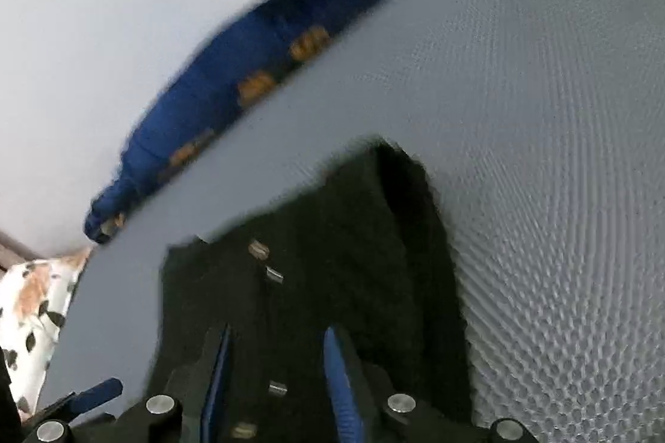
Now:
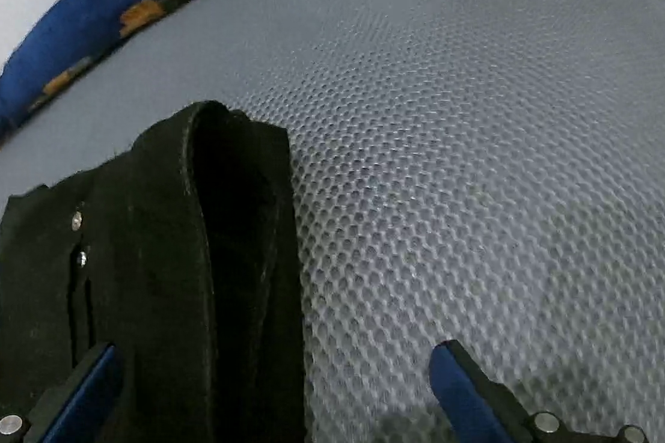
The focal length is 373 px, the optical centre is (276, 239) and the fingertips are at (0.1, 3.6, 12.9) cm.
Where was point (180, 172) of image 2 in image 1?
[369, 198]
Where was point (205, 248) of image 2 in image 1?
[403, 257]
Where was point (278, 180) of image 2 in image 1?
[428, 204]
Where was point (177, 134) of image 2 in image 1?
[357, 170]
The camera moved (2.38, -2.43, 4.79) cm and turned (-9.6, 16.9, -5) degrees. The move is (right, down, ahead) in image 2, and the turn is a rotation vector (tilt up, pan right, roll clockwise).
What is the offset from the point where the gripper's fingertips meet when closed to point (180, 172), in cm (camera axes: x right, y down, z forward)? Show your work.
In image 1: (369, 198)
Lens distortion: too large to triangulate
Depth by eye ≈ 11.5 cm
Right of the camera = (x - centre x) × depth / focal length = (180 - 276) × 11.5 / 373 = -3.0 cm
Down from the camera = (y - centre y) × depth / focal length = (172 - 239) × 11.5 / 373 = -2.1 cm
Offset = (right, down, depth) - fingertips = (-3.0, -2.1, 11.5) - (0.1, 3.6, 12.9) = (-3.1, -5.7, -1.4) cm
Would closing now pinch that exact spot? no
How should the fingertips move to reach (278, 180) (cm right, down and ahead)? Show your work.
In image 1: (428, 204)
Lens distortion: too large to triangulate
Depth by eye ≈ 15.1 cm
Right of the camera = (x - centre x) × depth / focal length = (278 - 276) × 15.1 / 373 = 0.1 cm
Down from the camera = (y - centre y) × depth / focal length = (180 - 239) × 15.1 / 373 = -2.4 cm
Offset = (right, down, depth) - fingertips = (0.1, -2.4, 15.1) - (0.1, 3.6, 12.9) = (0.0, -6.0, 2.2) cm
Would closing now pinch that exact spot? no
